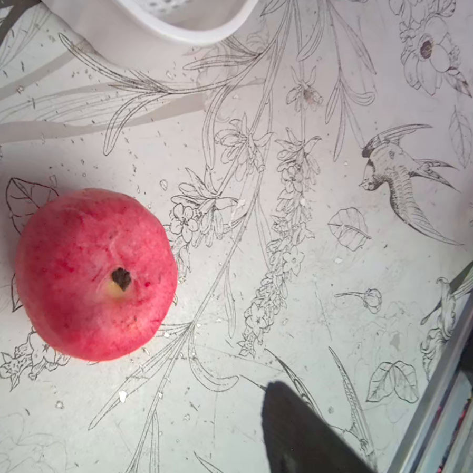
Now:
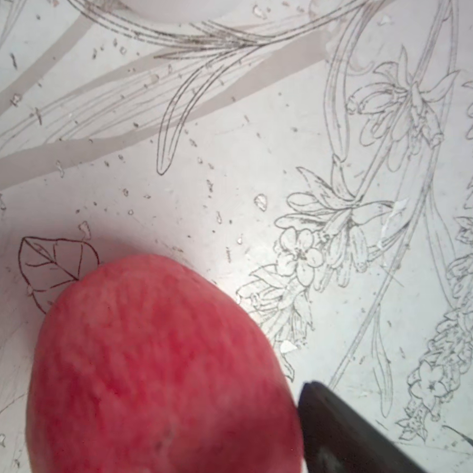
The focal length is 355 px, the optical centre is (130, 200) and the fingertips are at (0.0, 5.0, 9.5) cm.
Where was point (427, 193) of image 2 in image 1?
[256, 197]
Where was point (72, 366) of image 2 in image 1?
[64, 215]
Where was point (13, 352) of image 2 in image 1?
out of view
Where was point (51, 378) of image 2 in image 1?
[50, 224]
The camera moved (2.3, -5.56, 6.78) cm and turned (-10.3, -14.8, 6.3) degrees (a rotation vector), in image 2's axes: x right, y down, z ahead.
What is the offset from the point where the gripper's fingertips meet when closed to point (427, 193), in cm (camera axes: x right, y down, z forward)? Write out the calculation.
Same point in image 1: (256, 197)
Lens distortion: small
Corrected for the turn = (256, 197) rotated by (10.3, 14.8, -6.3) degrees = (372, 105)
Shift in y = 105 - 193 = -88 px
Pixels from centre = 105 - 200 = -95 px
Depth = (focal length · move down - pixels from centre · move ahead) / shift = (355 · (-5.56) - (-95) · 6.78) / (-88) = (-1973.8 - (-644.1)) / (-88) = -1329.7 / (-88) = 15.1 cm
Right of the camera = (x - centre x) · depth / focal length = (427 - 130) · 15.1 / 355 = 12.6 cm
Down from the camera = (y - centre y) · depth / focal length = (193 - 200) · 15.1 / 355 = -0.3 cm
From the fingertips = (right, down, depth) - fingertips = (12.6, -0.3, 15.1) - (0.0, 5.0, 9.5) = (12.6, -5.3, 5.6) cm
Would closing now pinch that exact spot? no
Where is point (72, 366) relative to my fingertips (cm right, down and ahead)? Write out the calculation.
Same point in image 1: (64, 215)
Lens distortion: small
Corrected for the turn = (64, 215) rotated by (10.3, 14.8, -6.3) degrees = (155, 153)
Shift in y = 153 - 366 = -213 px
Pixels from centre = 153 - 200 = -47 px
Depth = (focal length · move down - pixels from centre · move ahead) / shift = (355 · (-5.56) - (-47) · 6.78) / (-213) = (-1973.8 - (-318.66)) / (-213) = -1655.14 / (-213) = 7.8 cm
Right of the camera ≈ -1.3 cm
Down from the camera ≈ 3.4 cm
From the fingertips = (right, down, depth) - fingertips = (-1.3, 3.4, 7.8) - (0.0, 5.0, 9.5) = (-1.3, -1.6, -1.7) cm
Would closing now pinch that exact spot? no
